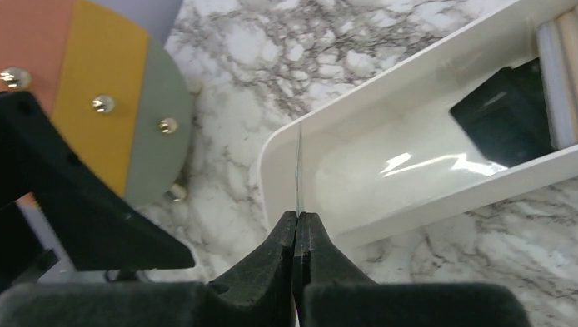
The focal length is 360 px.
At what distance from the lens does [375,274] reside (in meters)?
0.308

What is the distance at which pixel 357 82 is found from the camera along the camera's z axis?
361 mm

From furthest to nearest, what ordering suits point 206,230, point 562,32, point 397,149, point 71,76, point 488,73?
point 206,230, point 71,76, point 397,149, point 488,73, point 562,32

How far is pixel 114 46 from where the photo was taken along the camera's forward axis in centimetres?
42.0

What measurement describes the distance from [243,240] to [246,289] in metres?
0.351

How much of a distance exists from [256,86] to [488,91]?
270 millimetres

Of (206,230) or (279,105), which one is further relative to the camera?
(206,230)

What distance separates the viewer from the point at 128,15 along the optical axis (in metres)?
0.611

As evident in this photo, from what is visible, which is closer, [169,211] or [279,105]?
[279,105]

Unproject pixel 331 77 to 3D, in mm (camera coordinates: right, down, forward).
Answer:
(45, -91, 384)

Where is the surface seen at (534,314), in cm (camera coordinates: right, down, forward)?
(16.8, 10.3, 22.9)

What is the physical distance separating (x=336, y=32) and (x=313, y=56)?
36mm

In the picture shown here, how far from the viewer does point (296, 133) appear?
1.013 feet

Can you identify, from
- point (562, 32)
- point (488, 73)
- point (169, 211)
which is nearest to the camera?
point (562, 32)

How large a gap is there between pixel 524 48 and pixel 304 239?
241 millimetres

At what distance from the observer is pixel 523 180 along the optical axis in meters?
0.209

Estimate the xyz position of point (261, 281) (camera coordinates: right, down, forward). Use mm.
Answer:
(-6, 26, 78)

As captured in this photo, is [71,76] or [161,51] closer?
[71,76]

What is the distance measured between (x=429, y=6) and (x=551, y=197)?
0.658ft

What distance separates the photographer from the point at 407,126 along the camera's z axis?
1.030ft

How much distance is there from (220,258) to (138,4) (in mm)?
446

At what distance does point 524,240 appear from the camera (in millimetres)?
242

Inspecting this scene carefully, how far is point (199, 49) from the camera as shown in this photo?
0.553m
